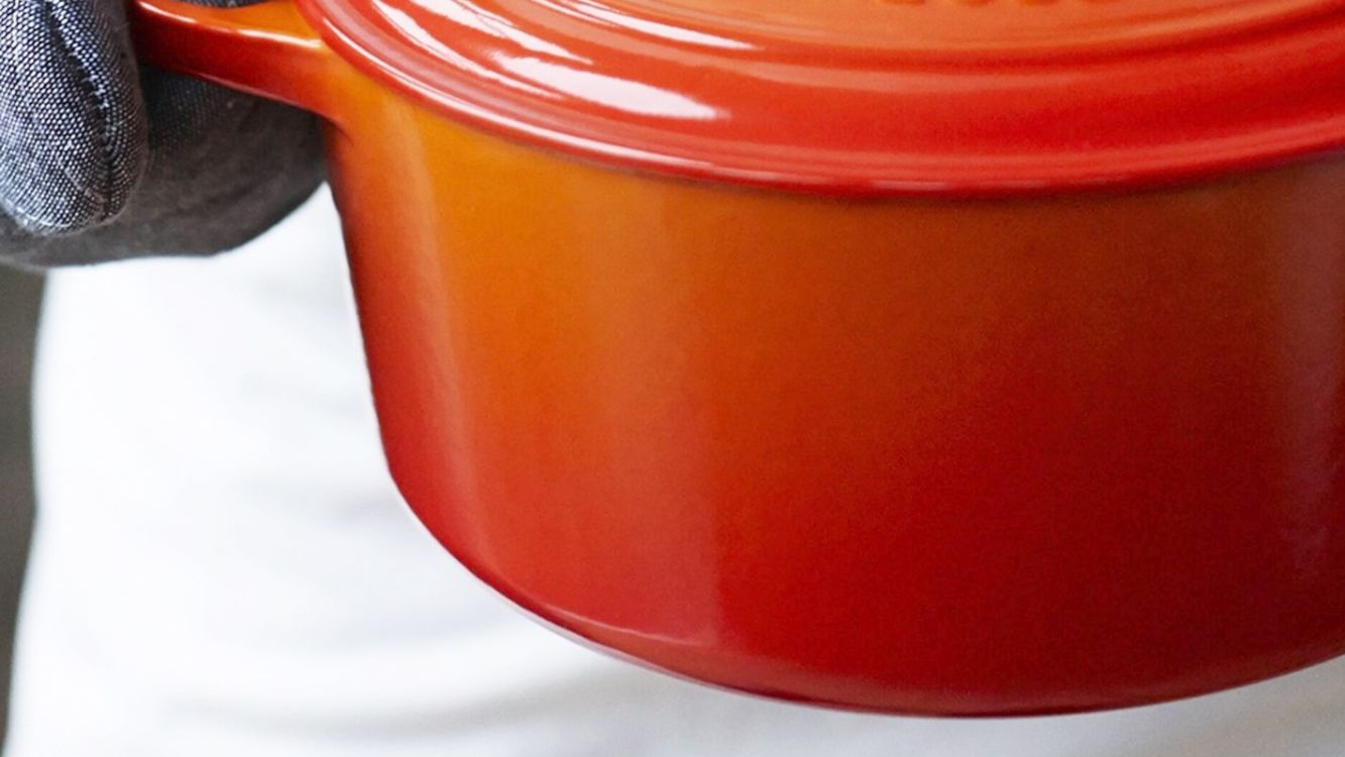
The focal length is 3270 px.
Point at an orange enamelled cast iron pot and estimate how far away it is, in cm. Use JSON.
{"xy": [985, 168], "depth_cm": 52.9}
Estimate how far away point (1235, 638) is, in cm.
58.2
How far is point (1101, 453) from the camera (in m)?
0.556
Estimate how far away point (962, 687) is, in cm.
57.8
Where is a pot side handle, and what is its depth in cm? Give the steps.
Location: (237, 47)
Edges: (128, 14), (339, 77)
Apparent size = √((339 - 128)² + (77 - 14)²) = 220 px
Physical size ≈ 4.0 cm
Distance from the camera = focal length · physical size / apparent size = 3270 · 4.0 / 220 = 59.5 cm
